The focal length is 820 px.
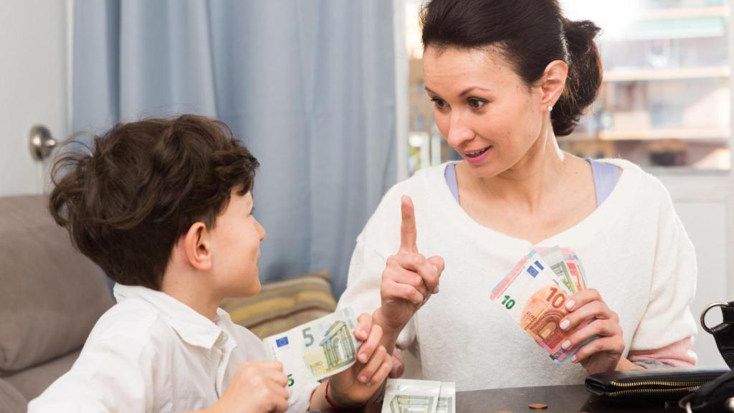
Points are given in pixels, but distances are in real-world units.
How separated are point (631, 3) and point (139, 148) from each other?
7.86 ft

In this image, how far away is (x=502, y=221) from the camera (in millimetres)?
1792

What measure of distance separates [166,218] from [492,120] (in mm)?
688

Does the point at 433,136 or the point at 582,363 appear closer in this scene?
the point at 582,363

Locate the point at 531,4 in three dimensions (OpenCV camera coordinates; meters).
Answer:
(0.34, -0.41, 1.69)

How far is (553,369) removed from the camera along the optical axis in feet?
5.57

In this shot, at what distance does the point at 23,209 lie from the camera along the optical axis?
2061 mm

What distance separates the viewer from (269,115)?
284cm

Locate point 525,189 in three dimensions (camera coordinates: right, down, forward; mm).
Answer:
(352, -38, 1829)

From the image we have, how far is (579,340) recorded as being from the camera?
1443 millimetres

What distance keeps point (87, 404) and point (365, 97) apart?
1980mm

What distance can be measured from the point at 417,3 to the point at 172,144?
2.00 m

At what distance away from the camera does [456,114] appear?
164 centimetres

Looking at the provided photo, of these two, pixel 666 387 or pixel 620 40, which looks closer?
pixel 666 387

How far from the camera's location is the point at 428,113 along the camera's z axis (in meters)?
3.18

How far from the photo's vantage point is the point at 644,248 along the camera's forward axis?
1.74 m

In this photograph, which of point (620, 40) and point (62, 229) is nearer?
point (62, 229)

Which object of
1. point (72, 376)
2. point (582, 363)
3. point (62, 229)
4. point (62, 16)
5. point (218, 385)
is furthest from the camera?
point (62, 16)

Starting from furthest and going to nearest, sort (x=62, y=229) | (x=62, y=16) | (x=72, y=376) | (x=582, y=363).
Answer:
(x=62, y=16) > (x=62, y=229) > (x=582, y=363) > (x=72, y=376)

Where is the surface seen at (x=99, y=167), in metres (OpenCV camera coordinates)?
(-0.41, -0.06, 1.26)

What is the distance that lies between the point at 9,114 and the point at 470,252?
1417 millimetres

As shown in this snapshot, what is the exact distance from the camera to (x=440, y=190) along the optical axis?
183cm

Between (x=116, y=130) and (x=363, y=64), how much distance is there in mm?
1673
